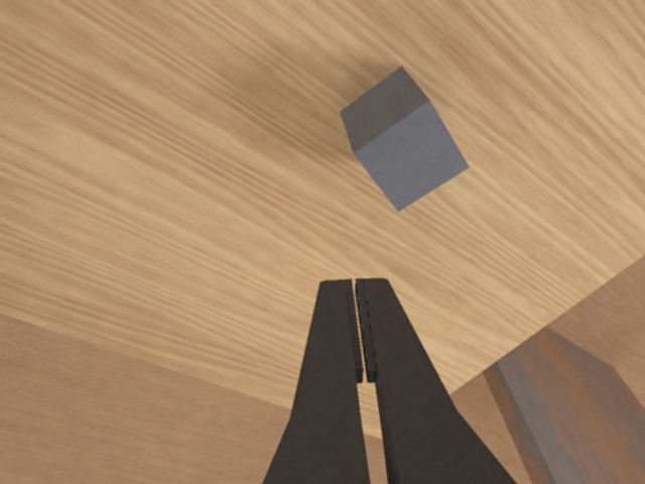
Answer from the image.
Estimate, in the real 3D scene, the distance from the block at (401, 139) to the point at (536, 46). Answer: 10.7 cm
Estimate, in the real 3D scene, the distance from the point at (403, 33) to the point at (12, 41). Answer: 20.1 cm
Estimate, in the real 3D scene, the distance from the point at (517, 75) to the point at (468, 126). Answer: 3.8 cm
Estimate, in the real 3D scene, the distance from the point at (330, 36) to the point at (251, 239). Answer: 14.2 cm
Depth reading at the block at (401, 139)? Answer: 20.9 cm
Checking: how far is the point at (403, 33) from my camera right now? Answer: 23.3 cm
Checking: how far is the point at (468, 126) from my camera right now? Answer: 26.8 cm
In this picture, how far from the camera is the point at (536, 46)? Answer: 24.3 cm
